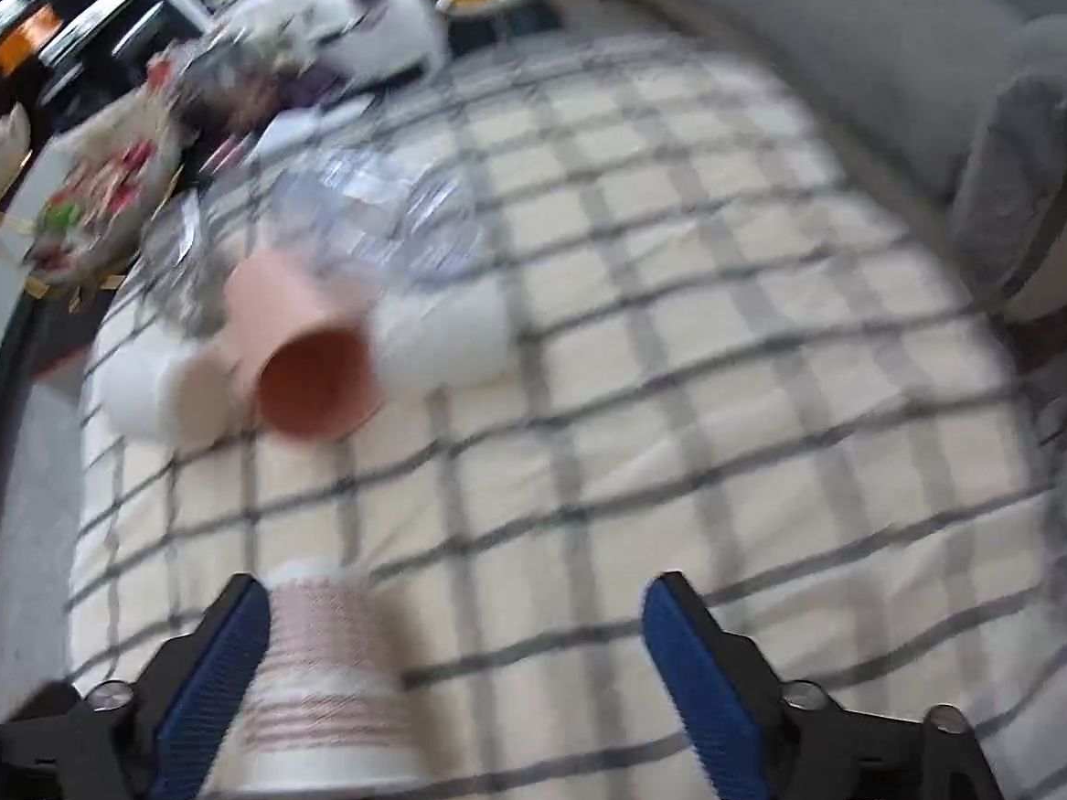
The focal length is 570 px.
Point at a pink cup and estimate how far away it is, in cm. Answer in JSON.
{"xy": [318, 366], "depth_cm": 28.3}
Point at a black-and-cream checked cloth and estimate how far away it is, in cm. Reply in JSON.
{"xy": [755, 394], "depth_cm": 22.8}
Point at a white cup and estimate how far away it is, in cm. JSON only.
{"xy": [165, 390], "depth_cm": 27.7}
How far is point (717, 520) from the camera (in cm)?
21.2
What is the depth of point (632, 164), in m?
0.31
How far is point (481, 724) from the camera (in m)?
0.21
